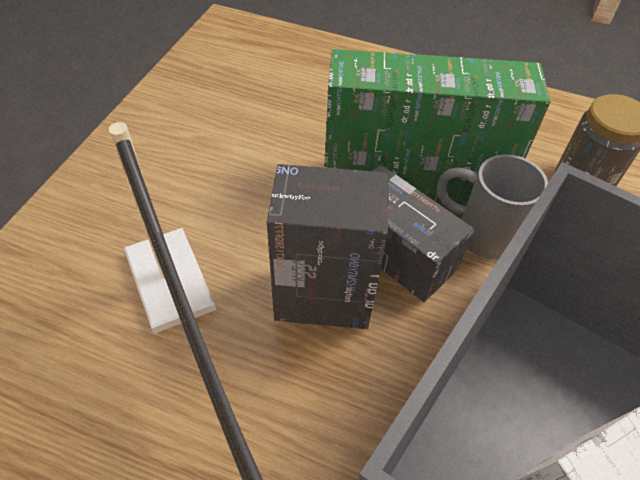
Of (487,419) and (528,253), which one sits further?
(528,253)

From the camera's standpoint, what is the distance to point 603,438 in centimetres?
36.8

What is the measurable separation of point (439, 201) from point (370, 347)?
0.201m

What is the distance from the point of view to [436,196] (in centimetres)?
64.1

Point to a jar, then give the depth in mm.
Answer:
[605, 138], 595 mm

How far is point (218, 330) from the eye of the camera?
0.549 meters

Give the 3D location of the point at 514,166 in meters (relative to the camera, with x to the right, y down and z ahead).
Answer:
(0.201, -0.076, 0.585)

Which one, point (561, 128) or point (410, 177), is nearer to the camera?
point (410, 177)

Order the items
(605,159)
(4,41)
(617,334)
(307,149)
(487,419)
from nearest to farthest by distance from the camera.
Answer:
(487,419) < (617,334) < (605,159) < (307,149) < (4,41)

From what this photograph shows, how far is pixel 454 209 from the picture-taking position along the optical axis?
62.0cm

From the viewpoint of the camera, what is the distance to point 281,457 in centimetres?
47.9

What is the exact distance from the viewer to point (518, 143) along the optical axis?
56.9 cm

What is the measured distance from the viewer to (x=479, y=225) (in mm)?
582

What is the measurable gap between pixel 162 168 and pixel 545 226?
43.2cm

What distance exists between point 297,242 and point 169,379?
18.7 centimetres

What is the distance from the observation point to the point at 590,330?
557 millimetres

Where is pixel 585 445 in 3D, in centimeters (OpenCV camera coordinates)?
(17.0, 13.2, 36.3)

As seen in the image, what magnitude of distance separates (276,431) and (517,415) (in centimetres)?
21.4

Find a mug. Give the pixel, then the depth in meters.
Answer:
(491, 209), 0.556 meters
